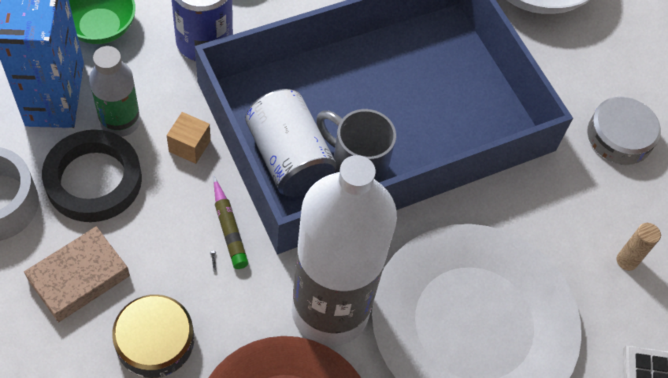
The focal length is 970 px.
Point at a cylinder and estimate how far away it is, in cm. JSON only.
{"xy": [638, 246], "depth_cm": 109.6}
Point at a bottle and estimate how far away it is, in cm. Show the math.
Location: (341, 253)
Endpoints: (298, 237), (384, 262)
Span in the image = √((384 − 298)² + (262 − 237)²) = 90 px
Actual span ≈ 8.5 cm
Distance from the camera = focal length × actual span / span in the image = 970 × 8.5 / 90 = 91.6 cm
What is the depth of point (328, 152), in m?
1.12
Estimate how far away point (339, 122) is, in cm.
112.5
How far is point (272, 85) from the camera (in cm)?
123.2
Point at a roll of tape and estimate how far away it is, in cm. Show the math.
Location: (86, 146)
Endpoints: (44, 187), (139, 163)
Span in the image = √((139 − 44)² + (187 − 163)²) = 98 px
Actual span ≈ 11.1 cm
Distance from the camera = focal length × actual span / span in the image = 970 × 11.1 / 98 = 109.9 cm
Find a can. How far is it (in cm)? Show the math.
Location: (153, 335)
Endpoints: (115, 349), (191, 323)
Span in the image = √((191 − 115)² + (349 − 323)²) = 80 px
Actual span ≈ 8.3 cm
Distance from the camera = focal length × actual span / span in the image = 970 × 8.3 / 80 = 100.6 cm
